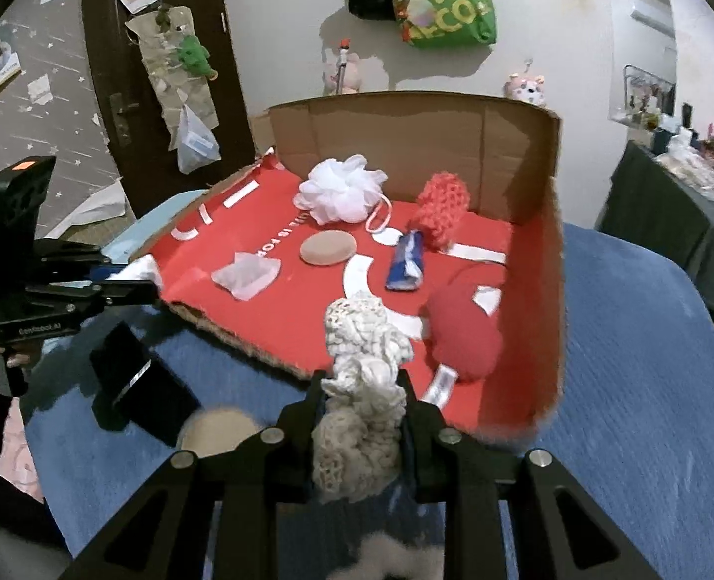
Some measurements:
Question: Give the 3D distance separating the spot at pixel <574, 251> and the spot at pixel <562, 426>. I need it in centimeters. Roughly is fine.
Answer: 21

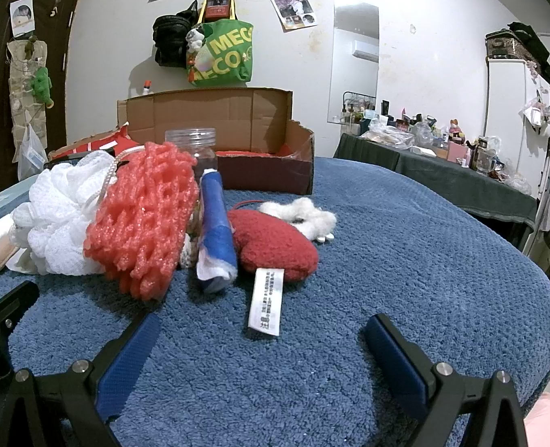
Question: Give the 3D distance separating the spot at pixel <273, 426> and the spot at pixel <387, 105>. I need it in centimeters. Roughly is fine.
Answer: 161

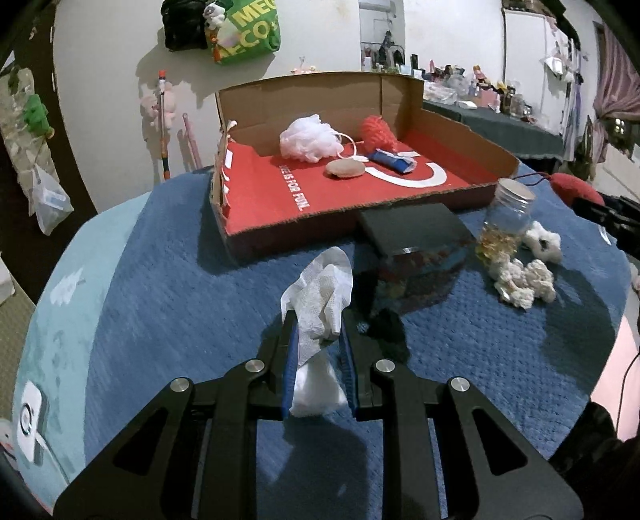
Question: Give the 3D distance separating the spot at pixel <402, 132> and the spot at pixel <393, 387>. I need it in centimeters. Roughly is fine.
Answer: 48

